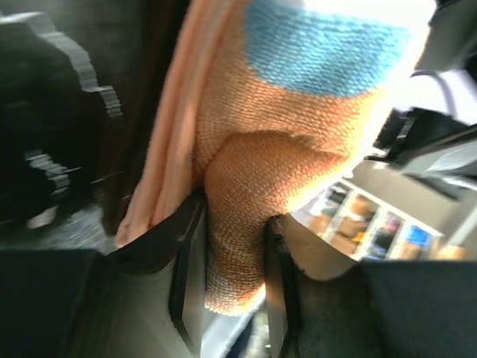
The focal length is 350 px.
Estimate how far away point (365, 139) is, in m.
0.096
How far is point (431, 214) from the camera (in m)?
3.172
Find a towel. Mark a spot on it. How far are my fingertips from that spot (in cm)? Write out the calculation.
Where the fingertips would meet: at (235, 194), depth: about 14.9 cm
Towel: at (296, 61), depth: about 8.9 cm
Forward = object depth - fingertip depth = 8.9 - 14.9 = -6.0 cm
Right of the fingertips: about 1.7 cm
Down from the fingertips: about -4.2 cm
Total distance = sqrt(forward^2 + right^2 + down^2) = sqrt((-6.0)^2 + 1.7^2 + (-4.2)^2) = 7.5 cm
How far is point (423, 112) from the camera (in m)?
0.472
